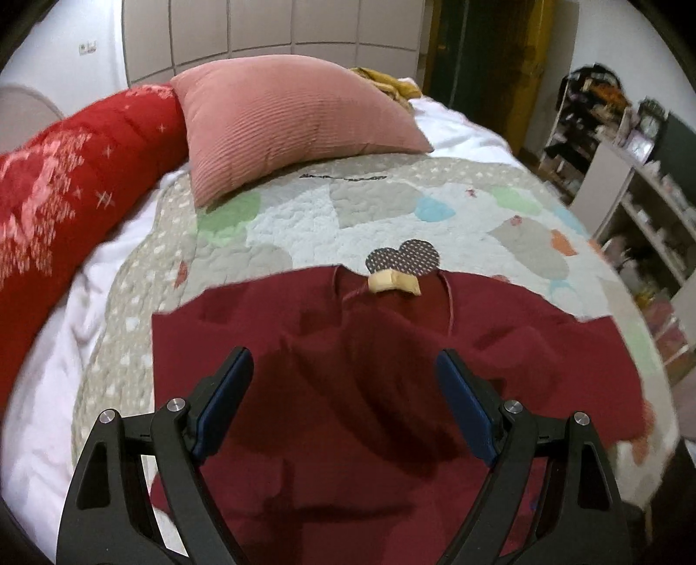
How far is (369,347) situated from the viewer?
162 millimetres

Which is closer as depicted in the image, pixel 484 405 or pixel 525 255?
pixel 484 405

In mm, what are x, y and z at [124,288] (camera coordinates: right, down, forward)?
(-234, 6, 215)

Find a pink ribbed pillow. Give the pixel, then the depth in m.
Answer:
(286,126), 0.289 m

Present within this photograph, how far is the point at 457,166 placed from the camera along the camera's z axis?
1.383 ft

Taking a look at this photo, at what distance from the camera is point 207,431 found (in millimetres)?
65

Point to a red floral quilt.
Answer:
[65,191]

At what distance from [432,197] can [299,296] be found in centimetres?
23.5

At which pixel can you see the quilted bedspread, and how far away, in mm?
(304, 226), 288 mm

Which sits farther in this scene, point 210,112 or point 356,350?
point 210,112

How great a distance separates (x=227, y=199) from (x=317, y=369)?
24.6 cm

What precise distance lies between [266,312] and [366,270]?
10.2 centimetres

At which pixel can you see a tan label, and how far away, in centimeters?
(393, 282), 22.4 centimeters

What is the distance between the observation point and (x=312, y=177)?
336 millimetres

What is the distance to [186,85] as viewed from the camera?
32.7cm

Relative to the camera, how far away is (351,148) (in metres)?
0.373

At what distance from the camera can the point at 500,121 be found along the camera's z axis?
1935mm

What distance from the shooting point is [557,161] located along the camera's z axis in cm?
144.8

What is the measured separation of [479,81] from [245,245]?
10.559 ft

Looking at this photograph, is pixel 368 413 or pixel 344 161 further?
pixel 344 161

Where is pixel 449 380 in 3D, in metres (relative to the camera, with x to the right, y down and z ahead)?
(0.043, 0.039, 0.098)
